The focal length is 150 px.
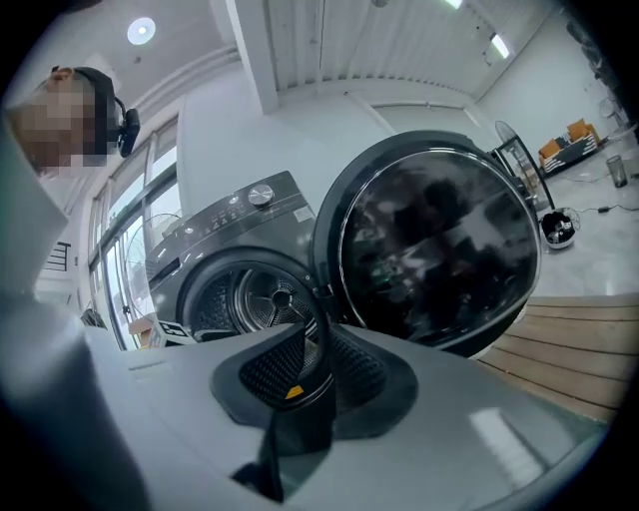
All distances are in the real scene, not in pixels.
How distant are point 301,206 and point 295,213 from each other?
0.03 m

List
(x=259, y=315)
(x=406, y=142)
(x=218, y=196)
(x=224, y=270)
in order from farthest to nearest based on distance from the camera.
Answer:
1. (x=218, y=196)
2. (x=259, y=315)
3. (x=224, y=270)
4. (x=406, y=142)

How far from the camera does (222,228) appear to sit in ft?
1.19

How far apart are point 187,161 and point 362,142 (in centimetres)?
194.1

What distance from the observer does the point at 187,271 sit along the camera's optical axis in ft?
1.11

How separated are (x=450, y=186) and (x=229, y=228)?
1.568 ft

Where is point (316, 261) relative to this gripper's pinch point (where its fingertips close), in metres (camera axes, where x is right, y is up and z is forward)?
(0.008, 0.029, 0.198)

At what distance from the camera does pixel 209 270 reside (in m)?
0.35

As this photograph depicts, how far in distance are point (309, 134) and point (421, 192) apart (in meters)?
1.57

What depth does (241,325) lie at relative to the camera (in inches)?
28.16

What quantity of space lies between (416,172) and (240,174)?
1.45 m

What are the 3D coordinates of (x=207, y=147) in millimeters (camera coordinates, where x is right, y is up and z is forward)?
(-1206, 1152, 1266)

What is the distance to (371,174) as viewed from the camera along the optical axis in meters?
0.23

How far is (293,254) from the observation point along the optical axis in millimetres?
360

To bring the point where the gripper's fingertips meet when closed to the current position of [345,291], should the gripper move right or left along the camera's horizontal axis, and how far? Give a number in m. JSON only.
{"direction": "right", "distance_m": 0.062}

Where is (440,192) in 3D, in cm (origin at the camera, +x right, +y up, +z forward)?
(19.6, 9.1, 18.7)

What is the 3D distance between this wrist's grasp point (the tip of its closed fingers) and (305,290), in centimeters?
25.7

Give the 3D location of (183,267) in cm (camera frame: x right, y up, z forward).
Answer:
(-36.9, -4.9, 34.0)

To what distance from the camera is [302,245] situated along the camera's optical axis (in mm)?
366

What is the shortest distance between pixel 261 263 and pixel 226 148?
5.353 ft

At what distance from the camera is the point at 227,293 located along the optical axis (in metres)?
0.71

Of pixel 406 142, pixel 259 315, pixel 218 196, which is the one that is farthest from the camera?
pixel 218 196

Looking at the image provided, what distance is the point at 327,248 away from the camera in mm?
282

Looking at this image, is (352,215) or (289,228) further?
(289,228)

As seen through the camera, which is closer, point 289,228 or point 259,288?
point 289,228

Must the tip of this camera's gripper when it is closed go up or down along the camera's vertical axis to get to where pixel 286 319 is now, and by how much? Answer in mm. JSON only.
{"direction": "down", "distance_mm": 333}

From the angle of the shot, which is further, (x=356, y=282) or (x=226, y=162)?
(x=226, y=162)
